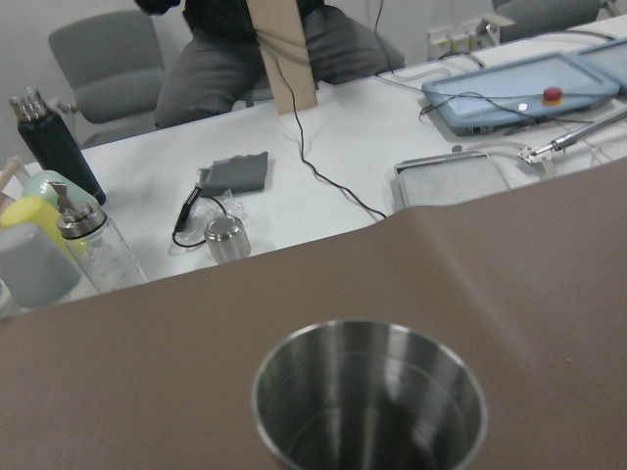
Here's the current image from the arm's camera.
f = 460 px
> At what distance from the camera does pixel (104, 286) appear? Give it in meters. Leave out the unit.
0.536
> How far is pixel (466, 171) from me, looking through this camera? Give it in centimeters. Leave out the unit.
66.1
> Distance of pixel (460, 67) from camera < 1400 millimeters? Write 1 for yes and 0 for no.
1
